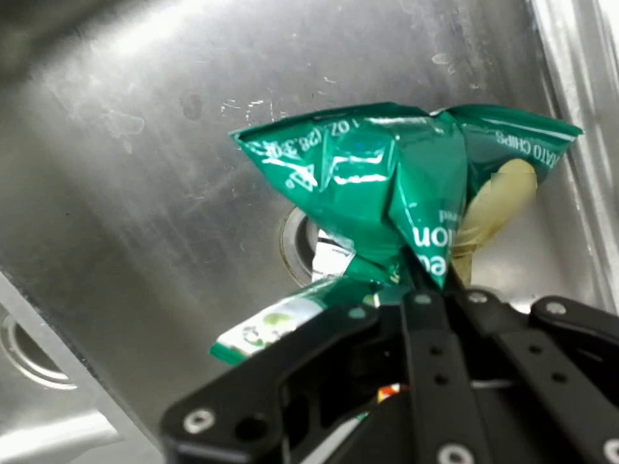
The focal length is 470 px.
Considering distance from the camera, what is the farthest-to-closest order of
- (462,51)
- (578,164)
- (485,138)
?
(462,51)
(578,164)
(485,138)

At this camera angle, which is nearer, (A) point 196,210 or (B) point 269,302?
(A) point 196,210

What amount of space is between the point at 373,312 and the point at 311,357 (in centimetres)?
2.3

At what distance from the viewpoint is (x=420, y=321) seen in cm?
10.8

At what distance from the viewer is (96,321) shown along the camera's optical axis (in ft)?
1.278

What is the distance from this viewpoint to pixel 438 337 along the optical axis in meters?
0.099

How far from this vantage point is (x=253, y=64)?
359 millimetres

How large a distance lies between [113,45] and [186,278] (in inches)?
8.41

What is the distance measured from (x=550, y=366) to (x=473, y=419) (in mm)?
24

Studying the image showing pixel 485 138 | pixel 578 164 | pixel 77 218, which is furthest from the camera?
pixel 77 218

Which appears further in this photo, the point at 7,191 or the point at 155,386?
the point at 155,386

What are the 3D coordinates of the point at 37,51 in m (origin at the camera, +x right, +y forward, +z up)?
(-0.209, 0.375, 0.139)

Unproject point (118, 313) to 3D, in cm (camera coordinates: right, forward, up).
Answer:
(-16.2, 41.3, -7.0)

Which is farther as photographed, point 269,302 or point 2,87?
point 269,302

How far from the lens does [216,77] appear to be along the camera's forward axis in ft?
1.211

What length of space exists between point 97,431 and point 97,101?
0.416 m

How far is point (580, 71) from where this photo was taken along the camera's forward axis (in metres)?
0.203

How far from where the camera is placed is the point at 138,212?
0.436 m

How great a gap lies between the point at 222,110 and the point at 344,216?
26.6 cm

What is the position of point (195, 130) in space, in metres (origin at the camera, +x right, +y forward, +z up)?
(-0.094, 0.395, 0.084)

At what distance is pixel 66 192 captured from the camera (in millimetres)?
401

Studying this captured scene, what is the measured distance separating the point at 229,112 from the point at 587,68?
0.856ft

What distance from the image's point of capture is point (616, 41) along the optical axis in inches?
7.61
